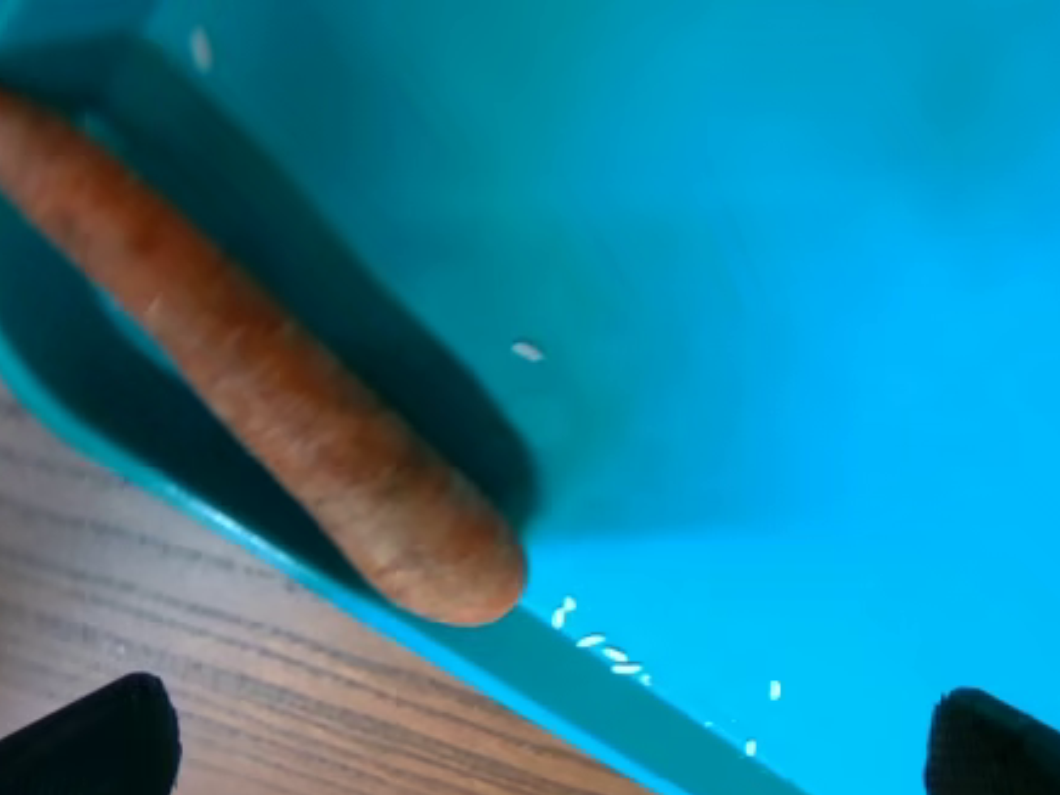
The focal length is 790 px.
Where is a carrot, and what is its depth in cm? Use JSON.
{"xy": [419, 533], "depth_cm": 14.1}
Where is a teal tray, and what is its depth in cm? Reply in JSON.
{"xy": [830, 280], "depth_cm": 15.6}
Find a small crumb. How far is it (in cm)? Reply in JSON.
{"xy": [198, 35], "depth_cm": 12.3}
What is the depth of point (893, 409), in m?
0.172
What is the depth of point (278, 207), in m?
0.136
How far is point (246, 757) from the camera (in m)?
0.203
